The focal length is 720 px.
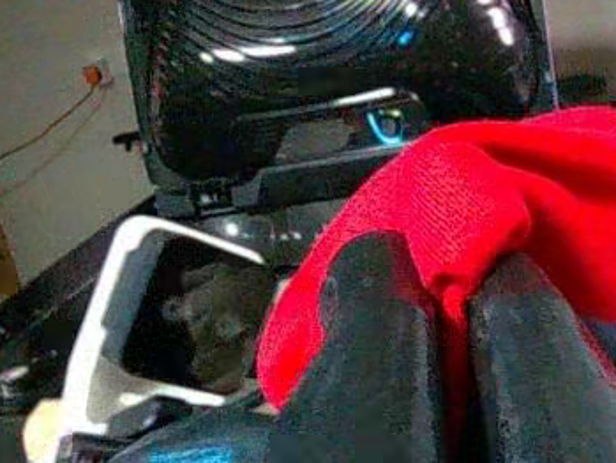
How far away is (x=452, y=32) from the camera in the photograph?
69.0cm

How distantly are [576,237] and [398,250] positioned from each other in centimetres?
3.9

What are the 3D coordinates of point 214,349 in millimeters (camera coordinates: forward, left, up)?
(211, 27, -34)

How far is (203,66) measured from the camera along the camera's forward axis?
2.569 feet

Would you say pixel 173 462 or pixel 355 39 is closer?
pixel 173 462

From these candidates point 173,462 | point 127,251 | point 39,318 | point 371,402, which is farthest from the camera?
point 39,318

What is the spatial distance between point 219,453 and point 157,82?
0.742 m

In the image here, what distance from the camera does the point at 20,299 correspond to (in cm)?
68.8

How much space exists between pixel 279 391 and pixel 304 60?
66.2 cm

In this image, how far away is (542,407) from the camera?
0.061m

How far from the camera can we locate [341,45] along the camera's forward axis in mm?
725

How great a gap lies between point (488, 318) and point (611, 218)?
0.156 ft

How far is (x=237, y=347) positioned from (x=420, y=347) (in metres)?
0.152

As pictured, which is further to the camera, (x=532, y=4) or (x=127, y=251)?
(x=532, y=4)

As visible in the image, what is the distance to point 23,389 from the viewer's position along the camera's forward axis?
587 mm

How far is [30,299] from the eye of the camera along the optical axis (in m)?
0.695

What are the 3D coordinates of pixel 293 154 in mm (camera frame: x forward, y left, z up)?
(805, 16, 87)

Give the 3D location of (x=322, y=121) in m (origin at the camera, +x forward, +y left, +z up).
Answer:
(0.773, -0.015, 0.121)

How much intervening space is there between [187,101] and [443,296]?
29.84 inches

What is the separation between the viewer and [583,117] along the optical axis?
118 millimetres

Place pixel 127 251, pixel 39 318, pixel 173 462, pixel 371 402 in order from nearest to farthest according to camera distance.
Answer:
pixel 371 402 < pixel 173 462 < pixel 127 251 < pixel 39 318

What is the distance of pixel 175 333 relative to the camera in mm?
206

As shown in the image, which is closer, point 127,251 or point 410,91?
point 127,251
